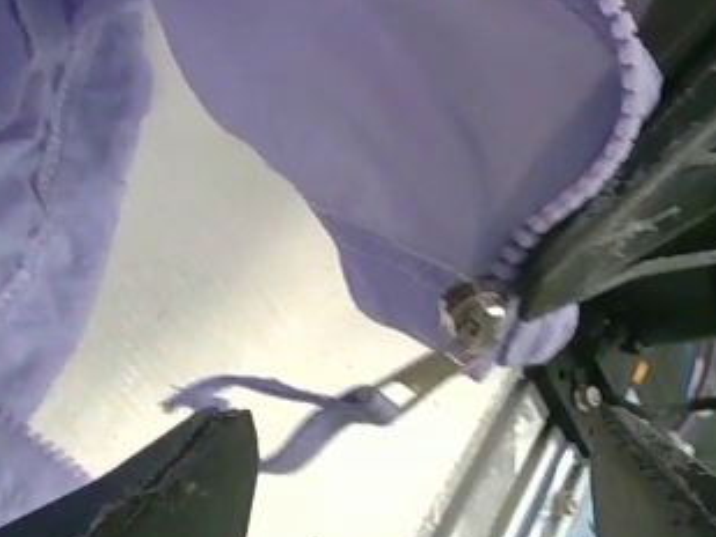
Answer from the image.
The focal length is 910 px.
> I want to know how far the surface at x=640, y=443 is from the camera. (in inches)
4.7 in, roughly.
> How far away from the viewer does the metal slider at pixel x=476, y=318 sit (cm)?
About 14.6 cm from the camera.
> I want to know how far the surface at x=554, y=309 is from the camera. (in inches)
About 5.8 in from the camera.
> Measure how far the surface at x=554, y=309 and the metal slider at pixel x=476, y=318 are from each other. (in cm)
About 1.4 cm apart.
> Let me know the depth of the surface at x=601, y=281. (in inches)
6.0 in, roughly.
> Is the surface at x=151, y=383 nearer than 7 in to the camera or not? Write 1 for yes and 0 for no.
0
